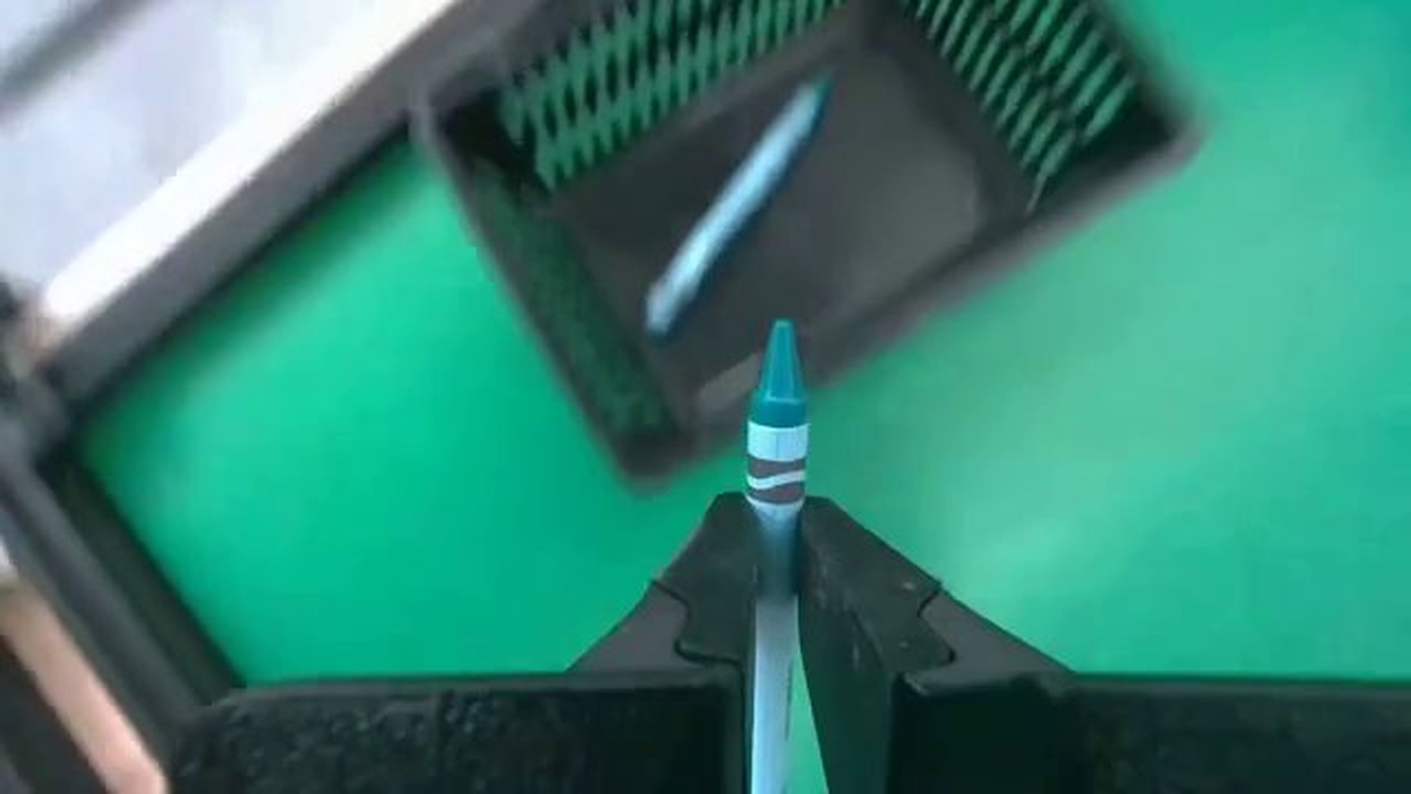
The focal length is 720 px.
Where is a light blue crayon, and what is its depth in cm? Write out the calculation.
Pixel: (739, 197)
Edge pixels: (646, 326), (825, 86)
Apparent span = sqrt((825 - 646)^2 + (326 - 86)^2) = 299 px
Actual span ≈ 9.2 cm
Depth = focal length * actual span / apparent span = 720 * 9.2 / 299 = 22.2 cm
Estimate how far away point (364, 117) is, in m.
0.222
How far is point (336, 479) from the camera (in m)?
0.222
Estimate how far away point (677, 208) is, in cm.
22.0
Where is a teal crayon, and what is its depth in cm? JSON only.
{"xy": [770, 431], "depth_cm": 9.4}
